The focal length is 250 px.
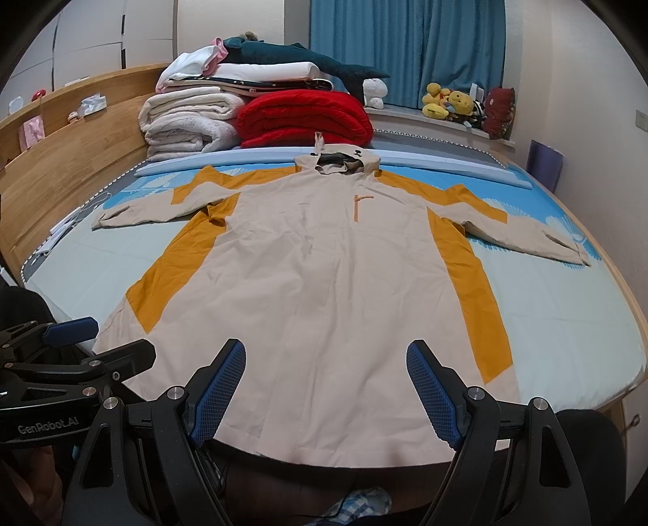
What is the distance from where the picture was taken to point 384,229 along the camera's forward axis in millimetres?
483

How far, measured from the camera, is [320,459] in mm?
190

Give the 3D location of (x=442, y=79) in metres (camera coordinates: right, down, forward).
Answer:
(0.996, -1.643, 1.441)

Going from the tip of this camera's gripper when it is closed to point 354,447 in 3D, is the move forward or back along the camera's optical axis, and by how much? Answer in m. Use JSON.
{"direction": "forward", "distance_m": 0.072}

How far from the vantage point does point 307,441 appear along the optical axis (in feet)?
0.672

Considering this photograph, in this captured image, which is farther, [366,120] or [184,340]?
[366,120]

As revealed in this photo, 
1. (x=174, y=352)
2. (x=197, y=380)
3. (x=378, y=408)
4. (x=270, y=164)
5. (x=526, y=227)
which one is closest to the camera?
(x=197, y=380)

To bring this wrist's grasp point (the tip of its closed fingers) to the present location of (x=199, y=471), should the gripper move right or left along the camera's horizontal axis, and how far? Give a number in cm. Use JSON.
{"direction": "left", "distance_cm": 3.5}

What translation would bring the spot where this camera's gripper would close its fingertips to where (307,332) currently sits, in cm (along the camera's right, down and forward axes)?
(-2.3, 3.7, 18.1)

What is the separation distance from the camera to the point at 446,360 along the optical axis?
277 millimetres

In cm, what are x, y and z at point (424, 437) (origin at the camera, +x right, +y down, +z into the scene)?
(10.5, 17.1, 20.5)

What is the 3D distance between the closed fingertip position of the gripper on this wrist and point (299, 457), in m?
0.153

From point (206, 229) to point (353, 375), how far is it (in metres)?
0.416

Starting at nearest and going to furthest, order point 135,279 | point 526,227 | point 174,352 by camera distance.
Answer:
point 174,352, point 135,279, point 526,227

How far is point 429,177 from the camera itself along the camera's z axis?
0.752m

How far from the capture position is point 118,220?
21.55 inches

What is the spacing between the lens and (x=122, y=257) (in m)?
0.432

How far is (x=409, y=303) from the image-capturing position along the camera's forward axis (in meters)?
0.342

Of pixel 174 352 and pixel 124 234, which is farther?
pixel 124 234

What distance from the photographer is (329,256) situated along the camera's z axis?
0.403m

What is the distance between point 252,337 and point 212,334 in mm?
58

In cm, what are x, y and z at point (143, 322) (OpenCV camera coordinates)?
(-27.5, 7.3, 30.4)

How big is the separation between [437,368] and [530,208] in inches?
36.58

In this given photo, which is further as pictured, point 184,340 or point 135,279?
point 135,279

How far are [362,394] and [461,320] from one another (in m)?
0.178

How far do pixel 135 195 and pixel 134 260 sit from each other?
0.478 m

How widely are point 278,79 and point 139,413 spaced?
117.7 centimetres
